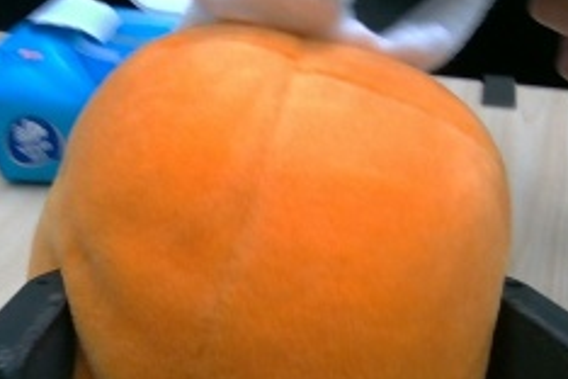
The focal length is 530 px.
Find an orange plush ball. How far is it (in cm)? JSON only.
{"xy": [280, 273], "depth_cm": 6.4}
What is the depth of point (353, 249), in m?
0.065
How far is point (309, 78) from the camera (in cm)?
7.1
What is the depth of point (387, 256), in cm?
6.5
